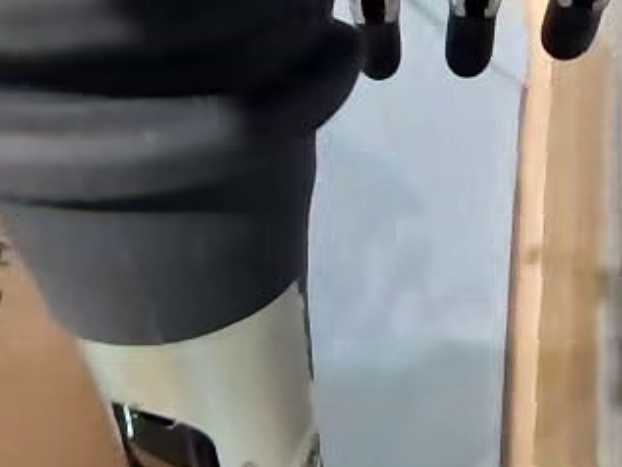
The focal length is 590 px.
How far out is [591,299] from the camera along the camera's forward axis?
1.817ft

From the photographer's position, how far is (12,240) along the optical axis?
2.54 inches

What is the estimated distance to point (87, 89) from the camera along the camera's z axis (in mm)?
53

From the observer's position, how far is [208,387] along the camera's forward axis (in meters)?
0.070

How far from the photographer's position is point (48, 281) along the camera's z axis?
0.065 metres

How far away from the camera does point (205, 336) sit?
0.220 feet

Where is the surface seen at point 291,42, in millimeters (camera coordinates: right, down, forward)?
(-2, -18, 57)

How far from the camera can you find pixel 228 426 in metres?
0.074

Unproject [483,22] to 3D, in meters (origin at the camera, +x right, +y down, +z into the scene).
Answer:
(0.049, -0.060, 0.161)

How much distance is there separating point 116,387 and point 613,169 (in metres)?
0.582

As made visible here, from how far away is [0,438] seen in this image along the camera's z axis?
0.528ft

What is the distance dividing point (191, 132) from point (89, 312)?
0.078 ft

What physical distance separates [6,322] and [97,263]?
11.4 cm

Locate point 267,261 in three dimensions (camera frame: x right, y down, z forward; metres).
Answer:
(-0.005, 0.003, 0.066)

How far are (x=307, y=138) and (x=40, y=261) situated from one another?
30mm

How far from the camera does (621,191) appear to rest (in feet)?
1.792
